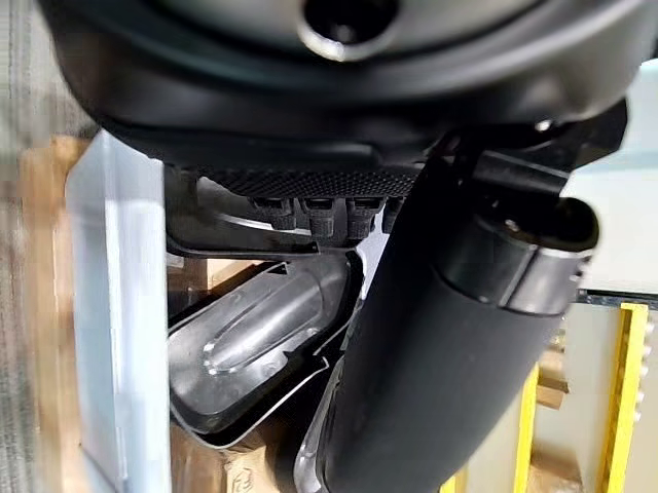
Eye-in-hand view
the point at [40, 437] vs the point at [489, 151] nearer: The point at [489, 151]
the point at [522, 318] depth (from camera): 6.8 cm
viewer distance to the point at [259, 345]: 35.9 cm
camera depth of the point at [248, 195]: 10.7 cm
